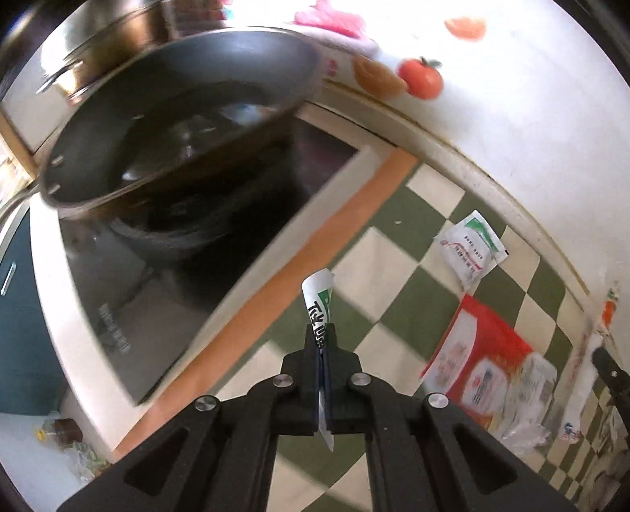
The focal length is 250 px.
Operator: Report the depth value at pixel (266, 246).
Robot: About 25.6 cm.
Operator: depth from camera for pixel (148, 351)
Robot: About 20.8 cm.
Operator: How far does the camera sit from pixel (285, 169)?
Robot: 29.1 cm or so.
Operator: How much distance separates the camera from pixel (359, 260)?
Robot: Estimated at 24.7 cm.
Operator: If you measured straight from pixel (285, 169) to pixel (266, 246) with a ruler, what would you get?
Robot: About 10.5 cm apart.
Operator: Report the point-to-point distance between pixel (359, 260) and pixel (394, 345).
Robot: I get 9.2 cm.
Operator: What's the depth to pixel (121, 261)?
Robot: Looks like 24.6 cm.
